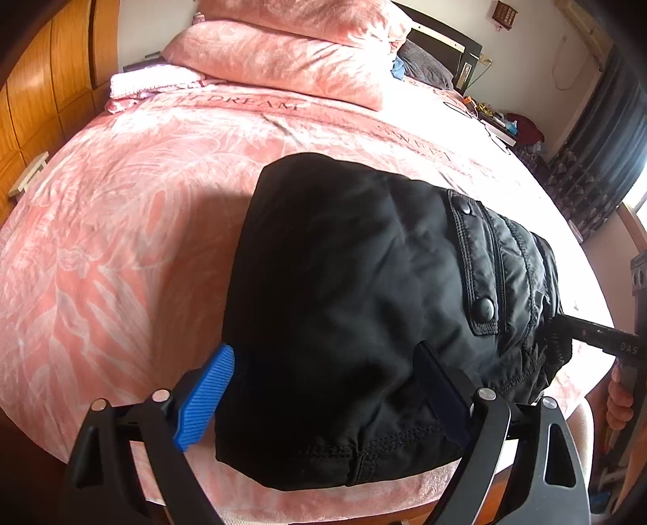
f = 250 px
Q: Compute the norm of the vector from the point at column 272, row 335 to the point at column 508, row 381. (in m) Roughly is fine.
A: approximately 0.18 m
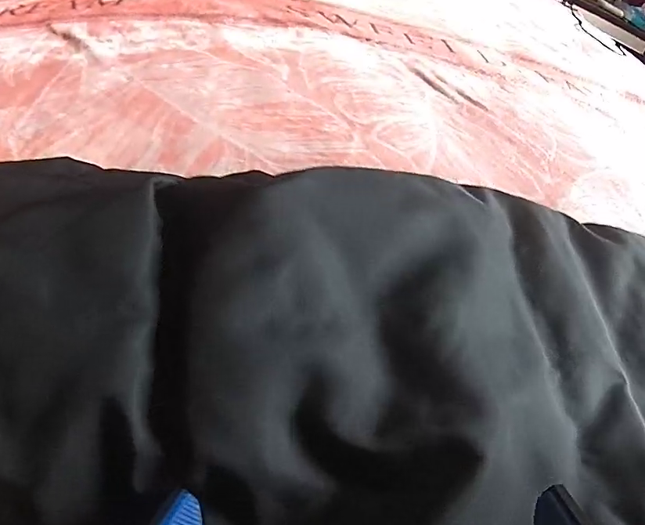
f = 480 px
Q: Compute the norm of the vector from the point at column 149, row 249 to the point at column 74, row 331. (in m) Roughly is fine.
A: approximately 0.03 m
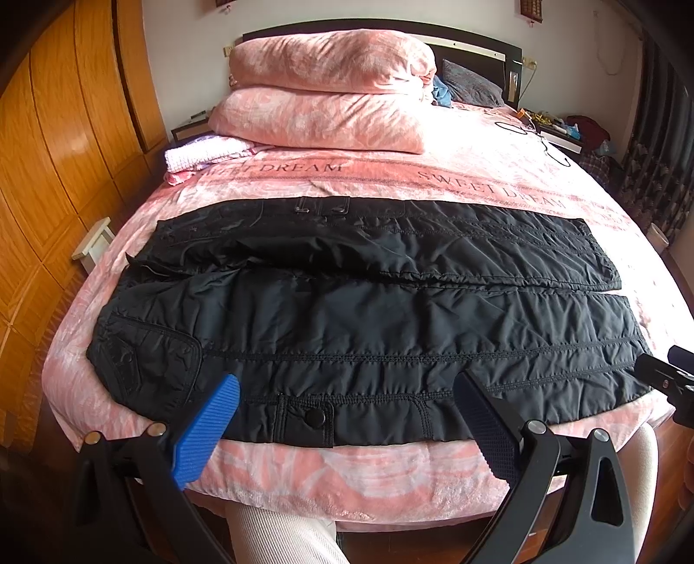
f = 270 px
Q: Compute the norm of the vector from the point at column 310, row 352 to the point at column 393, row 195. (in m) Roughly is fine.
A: approximately 0.35 m
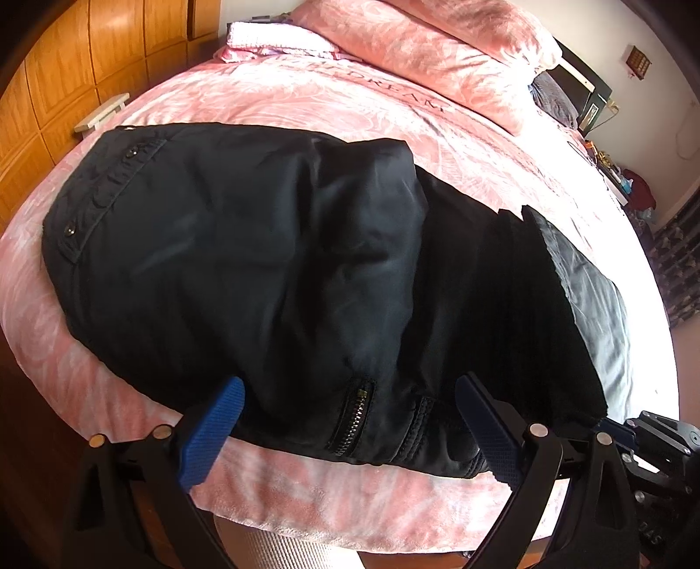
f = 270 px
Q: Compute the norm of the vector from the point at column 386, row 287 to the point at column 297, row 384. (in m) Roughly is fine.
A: approximately 0.07 m
